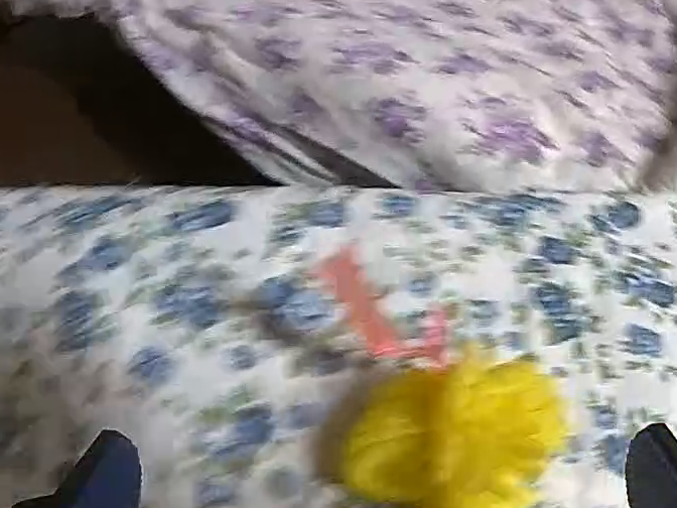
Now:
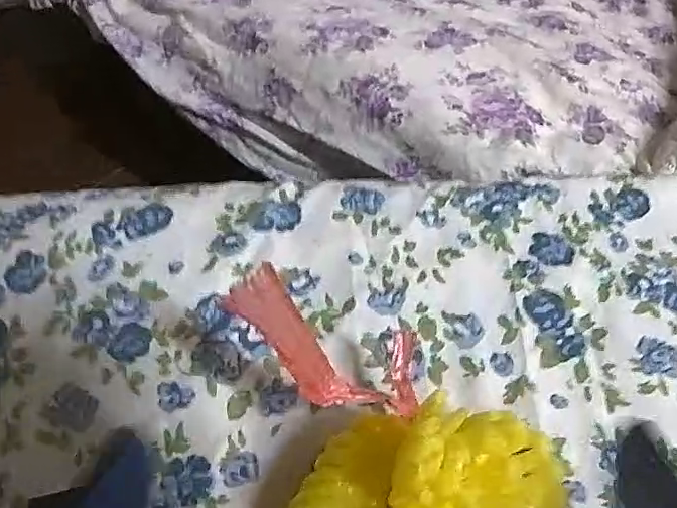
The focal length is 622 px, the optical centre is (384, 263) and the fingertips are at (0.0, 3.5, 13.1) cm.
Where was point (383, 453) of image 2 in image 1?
[426, 394]
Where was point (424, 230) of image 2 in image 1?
[450, 231]
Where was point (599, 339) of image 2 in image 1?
[594, 324]
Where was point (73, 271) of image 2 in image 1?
[148, 254]
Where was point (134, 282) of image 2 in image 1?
[203, 265]
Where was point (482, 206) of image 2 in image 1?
[497, 213]
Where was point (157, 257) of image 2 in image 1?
[223, 245]
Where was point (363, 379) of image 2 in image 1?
[404, 345]
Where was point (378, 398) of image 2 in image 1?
[413, 363]
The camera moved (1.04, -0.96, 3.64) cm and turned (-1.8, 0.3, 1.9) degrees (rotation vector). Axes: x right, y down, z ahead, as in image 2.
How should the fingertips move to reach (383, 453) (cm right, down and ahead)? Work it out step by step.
Same point in image 1: (426, 394)
Lens distortion: small
Corrected for the turn = (426, 394) rotated by (1.8, -0.3, -1.9) degrees = (426, 372)
Parallax in y = 372 − 453 = -81 px
Pixels from centre = 372 − 263 = 109 px
Depth = (focal length × move down − pixels from centre × move ahead) / parallax = (622 × (-0.96) − 109 × 3.64) / (-81) = (-597.12 − 396.76) / (-81) = -993.88 / (-81) = 12.3 cm
Right of the camera = (x − centre x) × depth / focal length = (383 − 384) × 12.3 / 622 = 0.0 cm
Down from the camera = (y − centre y) × depth / focal length = (453 − 263) × 12.3 / 622 = 3.8 cm
From the fingertips = (right, down, depth) − fingertips = (0.0, 3.8, 12.3) − (0.0, 3.5, 13.1) = (0.0, 0.3, -0.8) cm
Between the fingers? yes
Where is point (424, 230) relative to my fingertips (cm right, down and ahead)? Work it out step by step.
Same point in image 1: (450, 231)
Lens distortion: small
Corrected for the turn = (450, 231) rotated by (1.8, -0.3, -1.9) degrees = (445, 209)
Parallax in x = 445 − 424 = 21 px
Pixels from centre = 445 − 384 = 61 px
Depth = (focal length × move right − pixels from centre × move ahead) / parallax = (622 × 1.04 − 61 × 3.64) / 21 = (646.88 − 222.04) / 21 = 424.84 / 21 = 20.2 cm
Right of the camera = (x − centre x) × depth / focal length = (424 − 384) × 20.2 / 622 = 1.3 cm
Down from the camera = (y − centre y) × depth / focal length = (230 − 263) × 20.2 / 622 = -1.1 cm
From the fingertips = (right, down, depth) − fingertips = (1.3, -1.1, 20.2) − (0.0, 3.5, 13.1) = (1.3, -4.6, 7.1) cm
Between the fingers? no
